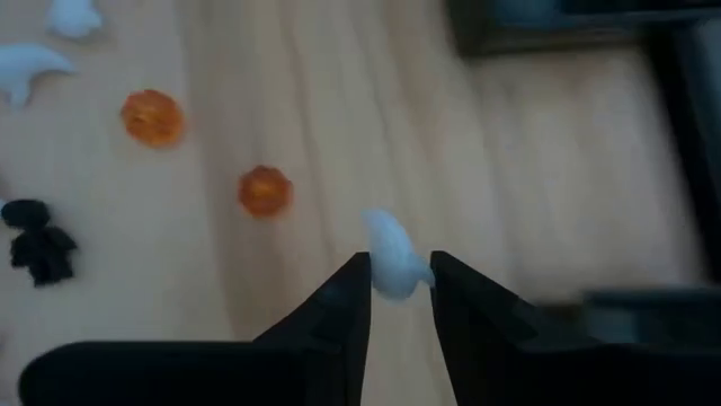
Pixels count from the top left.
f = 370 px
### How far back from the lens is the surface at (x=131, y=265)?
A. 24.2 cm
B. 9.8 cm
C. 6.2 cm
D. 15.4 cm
D

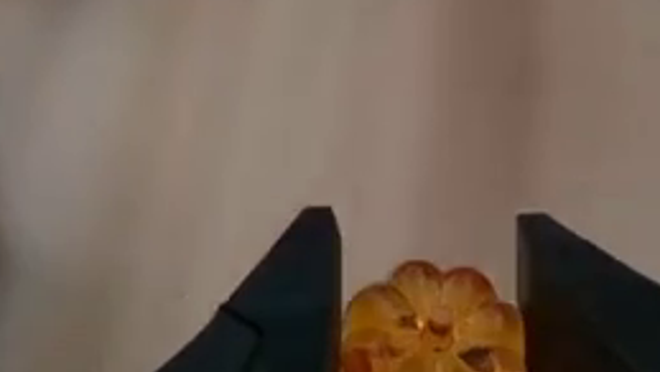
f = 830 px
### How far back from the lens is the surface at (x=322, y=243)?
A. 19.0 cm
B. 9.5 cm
B

